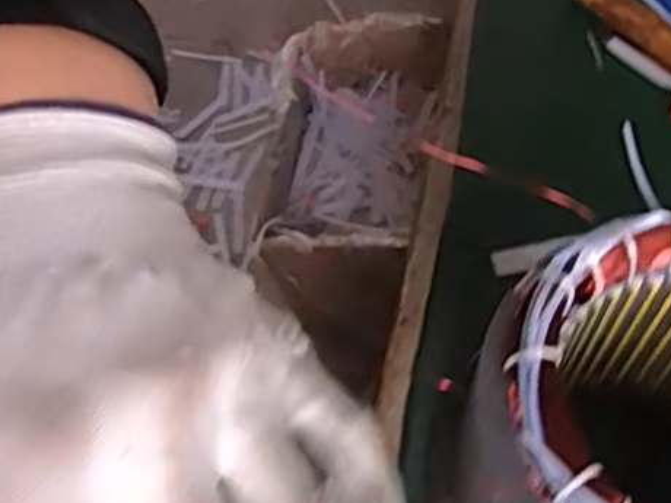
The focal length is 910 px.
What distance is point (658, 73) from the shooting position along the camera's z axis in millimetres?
615

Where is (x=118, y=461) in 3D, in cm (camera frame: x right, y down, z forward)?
(-4.0, 3.9, 18.7)

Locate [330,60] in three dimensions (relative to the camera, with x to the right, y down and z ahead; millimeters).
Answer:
(-4, -296, 1386)

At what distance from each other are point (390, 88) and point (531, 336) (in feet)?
3.59

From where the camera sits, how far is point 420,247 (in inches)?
22.28

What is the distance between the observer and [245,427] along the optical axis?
20.4 centimetres

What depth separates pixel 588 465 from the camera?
305mm

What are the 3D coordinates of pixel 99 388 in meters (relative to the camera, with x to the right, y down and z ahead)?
(-0.045, 0.026, 0.188)

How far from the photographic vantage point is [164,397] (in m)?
0.19

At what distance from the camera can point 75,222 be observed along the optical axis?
8.57 inches

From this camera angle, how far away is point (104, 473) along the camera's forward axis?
0.19m

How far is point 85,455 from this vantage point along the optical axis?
184 millimetres

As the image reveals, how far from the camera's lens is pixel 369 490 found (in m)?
0.21
